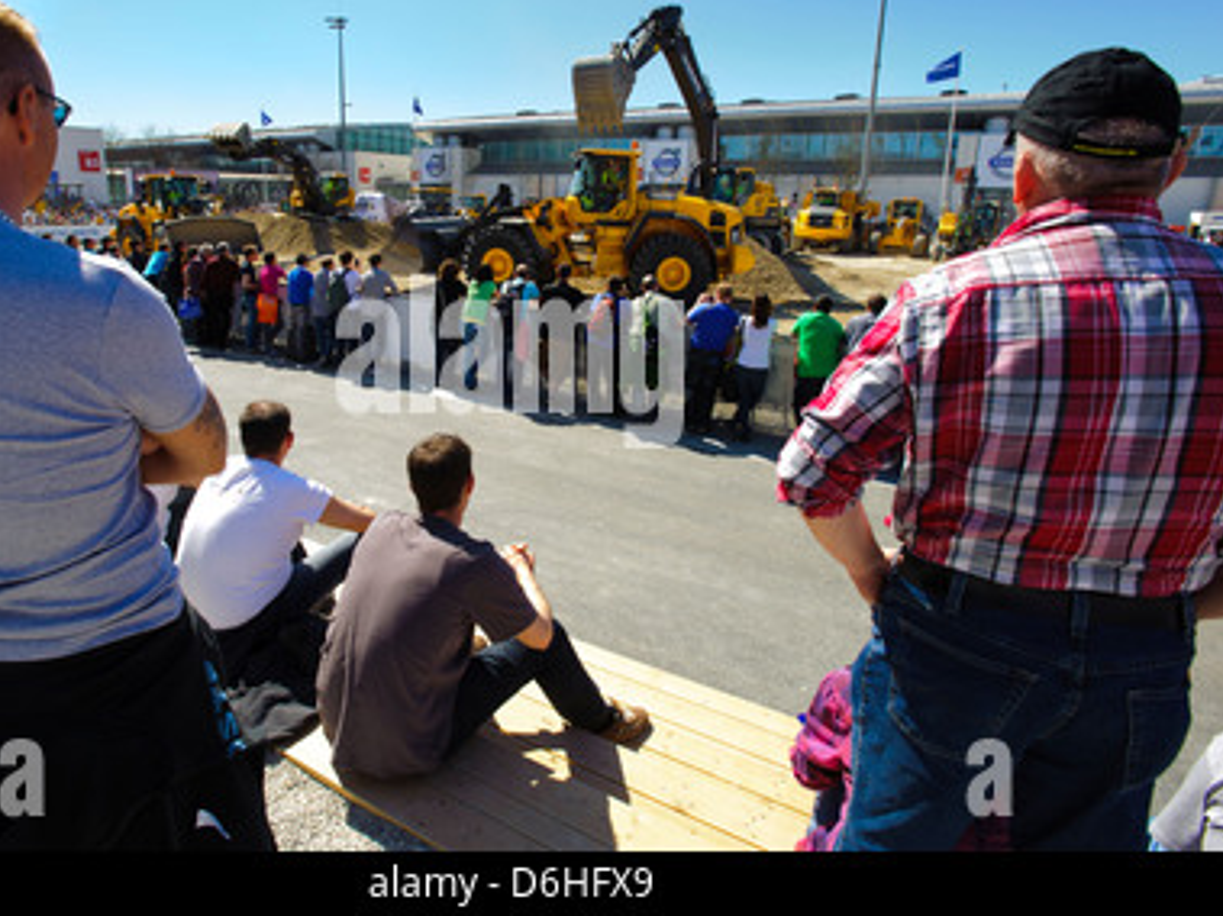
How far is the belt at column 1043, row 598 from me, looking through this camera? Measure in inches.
43.4
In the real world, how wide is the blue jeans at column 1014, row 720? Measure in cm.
43.4
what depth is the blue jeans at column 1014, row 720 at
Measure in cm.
110.2
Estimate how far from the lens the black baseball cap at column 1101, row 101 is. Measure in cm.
108.3
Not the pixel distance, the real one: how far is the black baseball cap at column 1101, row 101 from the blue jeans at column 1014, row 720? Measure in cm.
78.1
